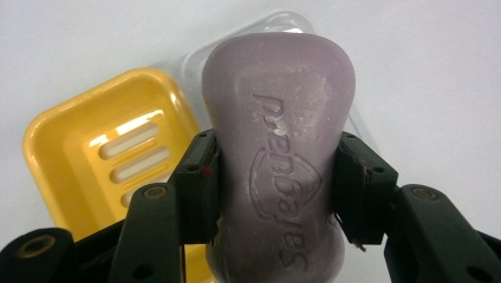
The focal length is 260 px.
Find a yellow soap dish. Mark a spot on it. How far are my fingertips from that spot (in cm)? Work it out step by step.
Where the fingertips would meet: at (272, 158), depth ~ 11.4 cm
Yellow soap dish: at (89, 159), depth ~ 16.6 cm
Ahead = object depth - fingertip depth = 16.6 - 11.4 = 5.2 cm
Right of the fingertips ~ -11.5 cm
Down from the fingertips ~ 0.4 cm
Total distance = sqrt(ahead**2 + right**2 + down**2) = sqrt(5.2**2 + (-11.5)**2 + 0.4**2) = 12.6 cm
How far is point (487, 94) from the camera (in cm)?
18.3
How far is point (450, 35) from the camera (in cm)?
18.6
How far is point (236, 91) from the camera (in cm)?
7.1
